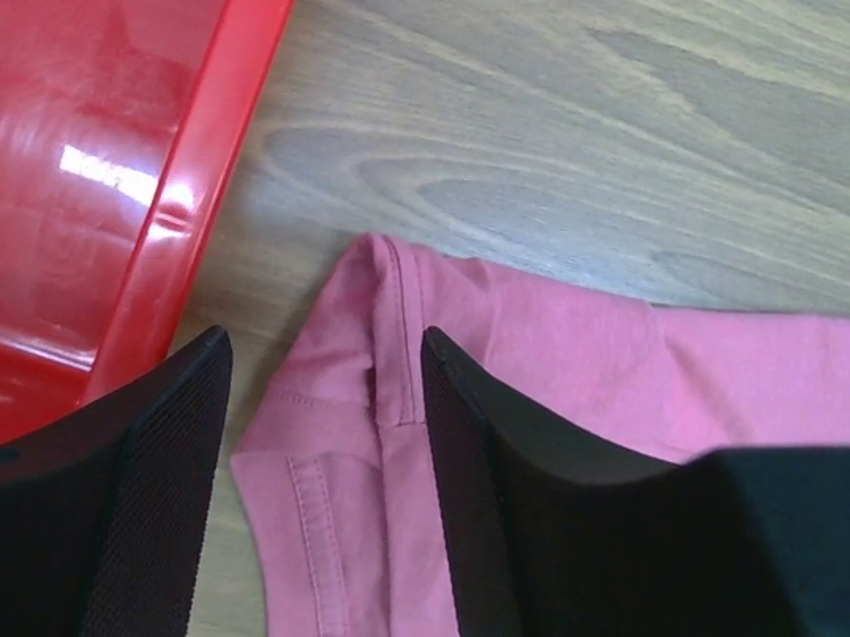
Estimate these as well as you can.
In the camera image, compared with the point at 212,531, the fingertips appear higher.
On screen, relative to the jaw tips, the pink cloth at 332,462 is lower.
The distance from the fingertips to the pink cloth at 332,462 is 8.0 cm.
